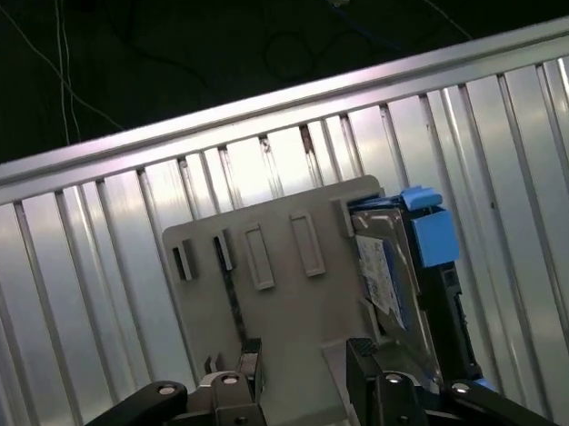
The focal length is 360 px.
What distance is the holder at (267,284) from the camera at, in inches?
12.7 in.
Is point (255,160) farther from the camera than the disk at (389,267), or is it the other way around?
Point (255,160).
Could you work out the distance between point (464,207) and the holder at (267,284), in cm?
20.3 cm.
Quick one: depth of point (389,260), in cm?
22.5 cm.
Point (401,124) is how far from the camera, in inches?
13.7 in.
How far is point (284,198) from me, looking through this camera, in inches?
13.2 in.
